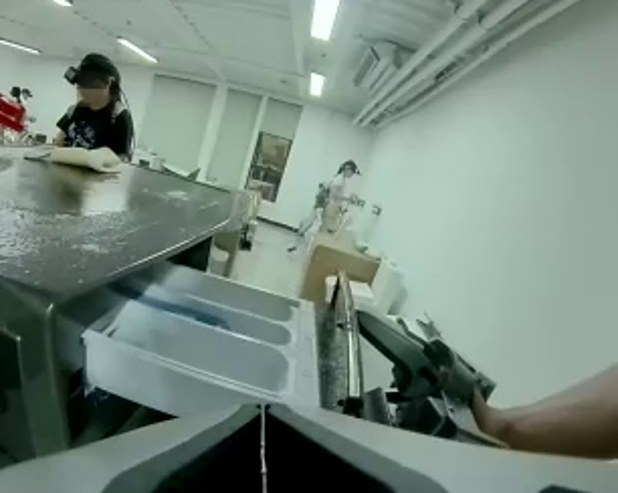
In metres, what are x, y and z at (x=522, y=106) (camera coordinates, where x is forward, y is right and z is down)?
(1.730, 1.382, -0.895)

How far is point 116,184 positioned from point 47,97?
5.447 m

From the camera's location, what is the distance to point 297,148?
4.621 m

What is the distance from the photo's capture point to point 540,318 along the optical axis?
1.237m

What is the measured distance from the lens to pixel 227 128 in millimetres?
4480

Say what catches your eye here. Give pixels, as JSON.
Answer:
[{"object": "person", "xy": [93, 108]}]

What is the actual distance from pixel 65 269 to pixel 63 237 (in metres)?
0.054

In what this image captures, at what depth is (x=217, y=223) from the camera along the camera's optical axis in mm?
360

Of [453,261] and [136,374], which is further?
[453,261]

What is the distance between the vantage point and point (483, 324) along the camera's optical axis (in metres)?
1.599

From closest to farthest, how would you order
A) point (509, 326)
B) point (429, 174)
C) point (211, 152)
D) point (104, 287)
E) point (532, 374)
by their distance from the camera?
point (104, 287) → point (532, 374) → point (509, 326) → point (429, 174) → point (211, 152)

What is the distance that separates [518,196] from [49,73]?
20.029ft

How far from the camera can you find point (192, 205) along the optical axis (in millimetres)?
416

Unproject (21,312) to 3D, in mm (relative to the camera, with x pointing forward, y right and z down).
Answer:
(107, -138, 31)

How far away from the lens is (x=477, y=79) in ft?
7.734

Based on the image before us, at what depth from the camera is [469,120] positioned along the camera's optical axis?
2384 millimetres

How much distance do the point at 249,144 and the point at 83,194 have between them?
4.576 metres

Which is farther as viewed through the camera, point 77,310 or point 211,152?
point 211,152
